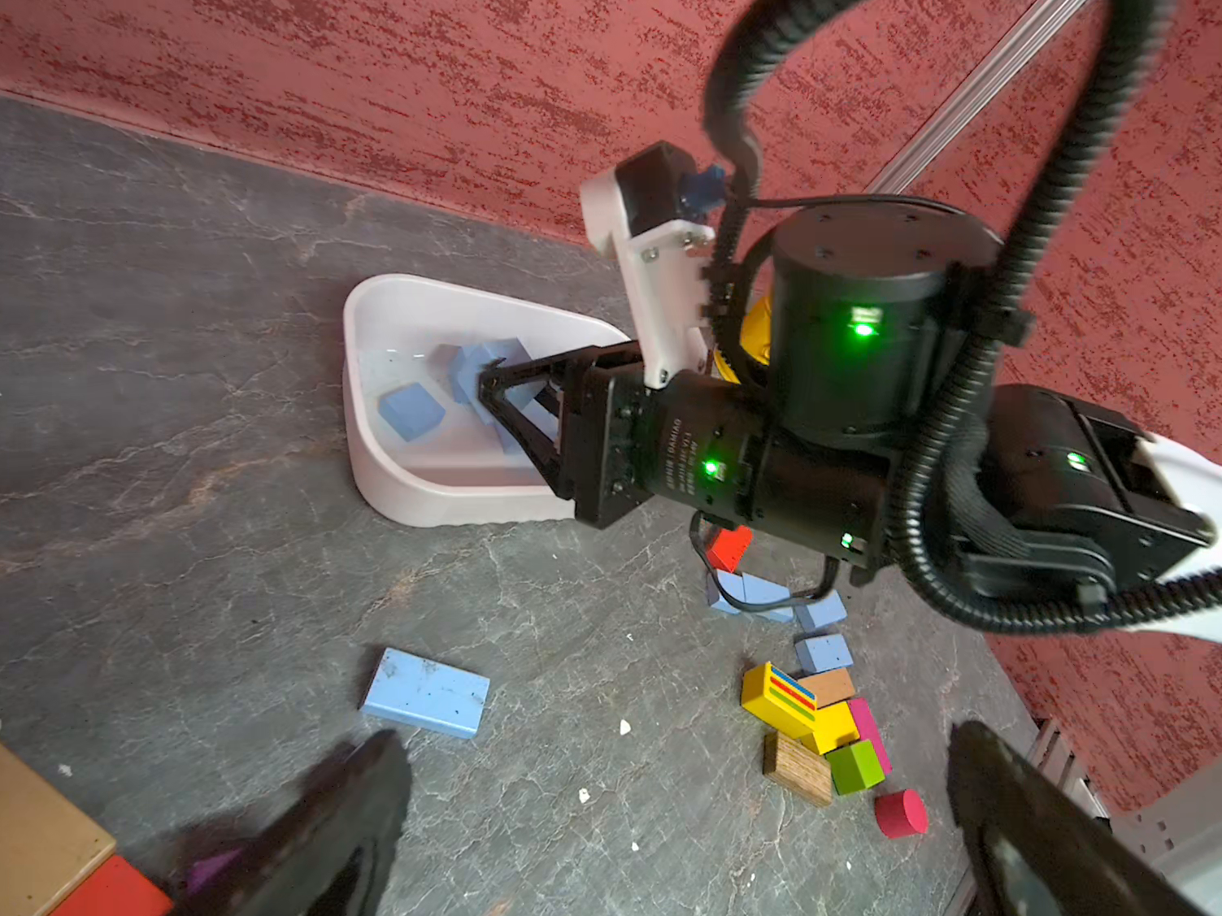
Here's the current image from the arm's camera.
Length of the light blue building block seen at x=428, y=695 (longest side)? Roughly is fine.
Answer:
around 6cm
I want to know how far the brick seen at x=791, y=766 is from the camera. Roughly is fine.
Answer:
42cm, roughly.
